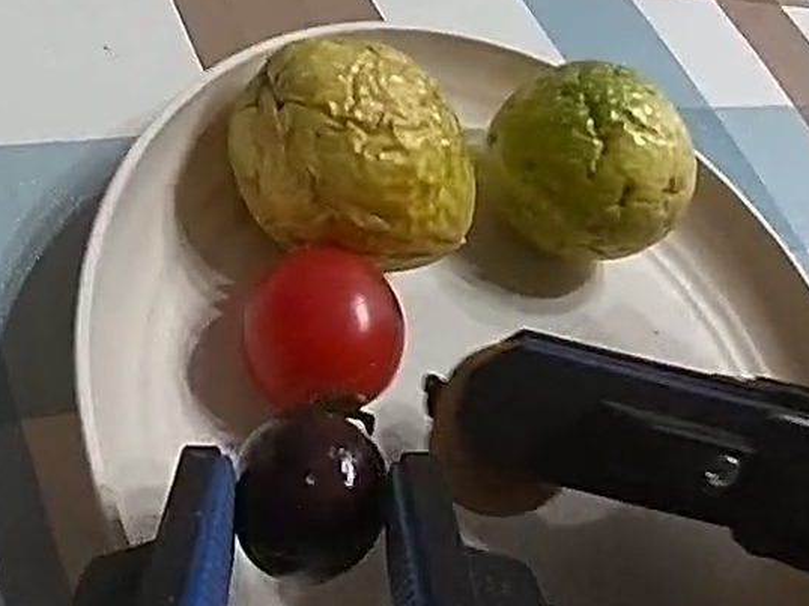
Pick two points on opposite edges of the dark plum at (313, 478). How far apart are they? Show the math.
Physical size ≈ 2.5 cm
Edge pixels: (308, 579), (317, 405)
Apparent size = √((317 - 308)² + (579 - 405)²) = 174 px
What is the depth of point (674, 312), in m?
0.237
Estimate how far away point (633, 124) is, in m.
0.199
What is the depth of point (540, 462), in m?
0.132
